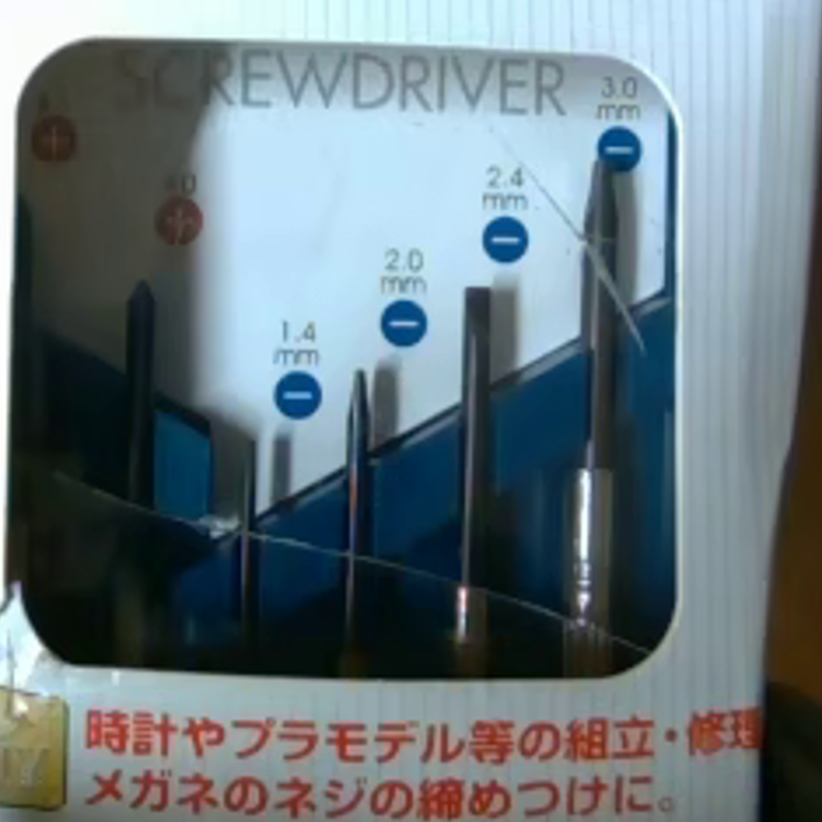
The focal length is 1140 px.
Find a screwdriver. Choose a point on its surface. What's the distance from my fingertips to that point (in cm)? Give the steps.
Where the fingertips would meet: pixel (281, 783), depth ≈ 9.5 cm
Screwdriver: pixel (599, 229), depth ≈ 8.7 cm
Ahead = object depth − fingertip depth = 8.7 − 9.5 = -0.8 cm
Right of the fingertips ≈ 2.4 cm
Down from the fingertips ≈ -4.5 cm
Straight-line distance = √(ahead² + right² + down²) = √((-0.8)² + 2.4² + (-4.5)²) = 5.2 cm
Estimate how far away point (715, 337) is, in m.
0.084
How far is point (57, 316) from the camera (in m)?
0.088
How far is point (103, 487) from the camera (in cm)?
8.7
